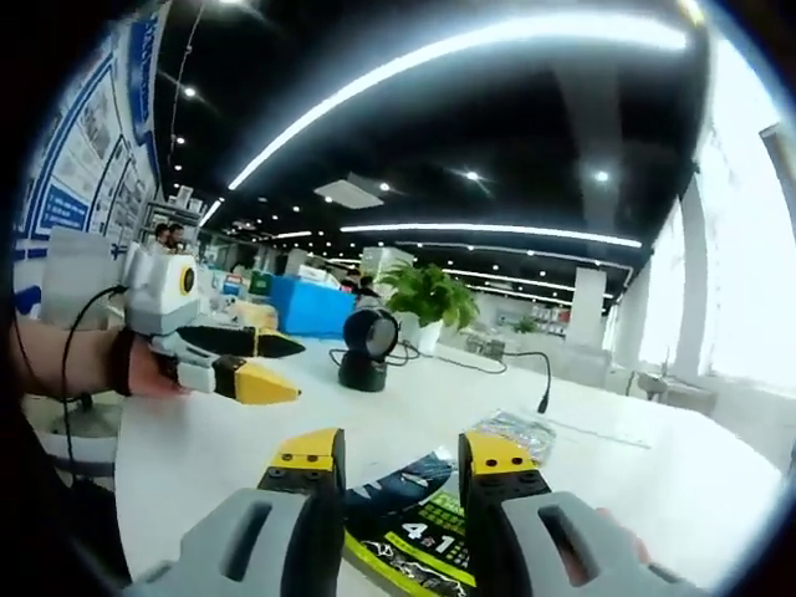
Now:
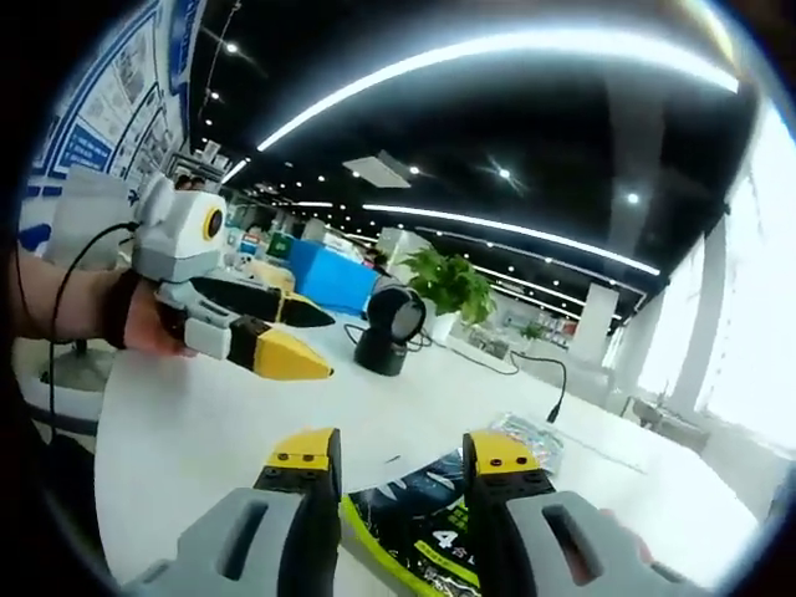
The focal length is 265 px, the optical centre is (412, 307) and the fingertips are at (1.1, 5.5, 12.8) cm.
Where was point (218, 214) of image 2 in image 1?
[190, 271]
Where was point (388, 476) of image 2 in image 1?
[365, 479]
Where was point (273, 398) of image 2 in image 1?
[261, 421]
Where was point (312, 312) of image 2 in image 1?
[284, 343]
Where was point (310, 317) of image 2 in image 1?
[282, 348]
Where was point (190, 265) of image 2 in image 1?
[174, 318]
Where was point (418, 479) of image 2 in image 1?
[393, 480]
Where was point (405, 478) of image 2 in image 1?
[381, 480]
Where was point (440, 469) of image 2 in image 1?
[416, 470]
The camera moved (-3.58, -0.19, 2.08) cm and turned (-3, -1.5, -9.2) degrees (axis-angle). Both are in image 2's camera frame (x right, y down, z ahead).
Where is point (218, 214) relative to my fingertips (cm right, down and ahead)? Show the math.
Same point in image 1: (190, 271)
Lens distortion: too large to triangulate
Estimated depth: about 14.8 cm
Right of the camera: about -14.5 cm
Down from the camera: about -6.9 cm
From the fingertips = (right, down, depth) - fingertips = (-14.5, -6.9, 14.8) - (1.1, 5.5, 12.8) = (-15.6, -12.4, 2.0) cm
Between the fingers? no
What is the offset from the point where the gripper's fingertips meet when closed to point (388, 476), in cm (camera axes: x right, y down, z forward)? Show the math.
Same point in image 1: (365, 479)
Lens distortion: too large to triangulate
Estimated depth: about 17.0 cm
Right of the camera: about -1.8 cm
Down from the camera: about 12.8 cm
From the fingertips = (right, down, depth) - fingertips = (-1.8, 12.8, 17.0) - (1.1, 5.5, 12.8) = (-2.9, 7.3, 4.2) cm
Between the fingers? no
